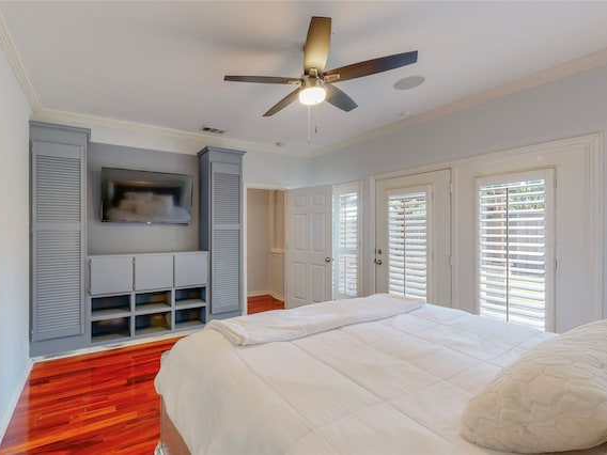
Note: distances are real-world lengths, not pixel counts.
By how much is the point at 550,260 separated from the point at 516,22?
1.79m

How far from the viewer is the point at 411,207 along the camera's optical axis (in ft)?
12.0

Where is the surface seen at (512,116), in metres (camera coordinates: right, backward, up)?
(1.84, -2.82, 0.98)

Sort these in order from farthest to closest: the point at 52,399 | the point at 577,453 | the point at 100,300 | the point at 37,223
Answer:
the point at 100,300
the point at 37,223
the point at 52,399
the point at 577,453

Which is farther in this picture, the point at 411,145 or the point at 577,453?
the point at 411,145

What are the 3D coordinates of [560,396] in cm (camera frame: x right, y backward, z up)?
(59, -74, -39)

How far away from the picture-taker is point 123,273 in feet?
11.4

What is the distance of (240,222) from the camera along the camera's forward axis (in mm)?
4290

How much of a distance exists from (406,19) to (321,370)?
2048mm

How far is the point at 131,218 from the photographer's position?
12.0ft

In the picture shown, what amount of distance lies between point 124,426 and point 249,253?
416 centimetres

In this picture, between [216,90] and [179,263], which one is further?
[179,263]

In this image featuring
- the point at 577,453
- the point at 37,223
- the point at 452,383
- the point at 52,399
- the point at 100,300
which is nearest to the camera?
the point at 577,453

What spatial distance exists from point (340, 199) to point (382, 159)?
89 cm

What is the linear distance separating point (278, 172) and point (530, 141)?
3212 mm

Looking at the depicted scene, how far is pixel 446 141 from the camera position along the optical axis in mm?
3332

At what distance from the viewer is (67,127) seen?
3.12m

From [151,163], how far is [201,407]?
3506mm

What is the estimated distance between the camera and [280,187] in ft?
16.3

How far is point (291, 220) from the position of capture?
493 cm

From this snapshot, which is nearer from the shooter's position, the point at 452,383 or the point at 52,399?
the point at 452,383

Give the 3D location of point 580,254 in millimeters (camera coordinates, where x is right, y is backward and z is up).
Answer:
(2129, -2462, -210)

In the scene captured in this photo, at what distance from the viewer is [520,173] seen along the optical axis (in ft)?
9.05
